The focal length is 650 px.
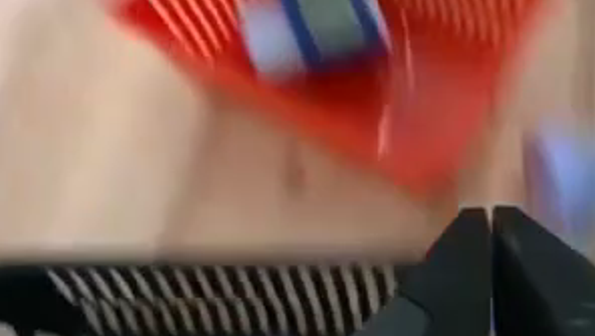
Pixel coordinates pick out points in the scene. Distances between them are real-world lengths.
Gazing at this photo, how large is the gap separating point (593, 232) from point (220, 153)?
0.16 metres

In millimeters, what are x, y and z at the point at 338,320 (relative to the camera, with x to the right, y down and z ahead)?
(15, 53, 234)

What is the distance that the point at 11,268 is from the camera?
23.1cm

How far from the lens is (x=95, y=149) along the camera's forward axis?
1.011ft

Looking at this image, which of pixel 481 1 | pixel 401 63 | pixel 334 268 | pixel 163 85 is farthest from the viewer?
pixel 163 85

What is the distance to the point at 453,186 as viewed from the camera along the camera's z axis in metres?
0.27

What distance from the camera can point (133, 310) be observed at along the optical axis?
0.25 meters

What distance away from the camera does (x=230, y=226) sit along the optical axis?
280 mm

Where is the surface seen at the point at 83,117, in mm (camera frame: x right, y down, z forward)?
(-94, -23, 317)

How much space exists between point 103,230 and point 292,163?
0.264 ft

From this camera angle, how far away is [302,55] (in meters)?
0.28

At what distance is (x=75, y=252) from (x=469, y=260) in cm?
23.5

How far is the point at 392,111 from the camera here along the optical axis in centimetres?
28.5

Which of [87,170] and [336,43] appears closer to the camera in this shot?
[336,43]

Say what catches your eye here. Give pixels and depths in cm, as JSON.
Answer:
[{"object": "red tray", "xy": [352, 9], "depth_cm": 27.9}]

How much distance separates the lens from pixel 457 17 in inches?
11.37

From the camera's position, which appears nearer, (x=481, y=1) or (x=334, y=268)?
(x=334, y=268)

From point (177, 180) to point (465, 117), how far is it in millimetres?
126
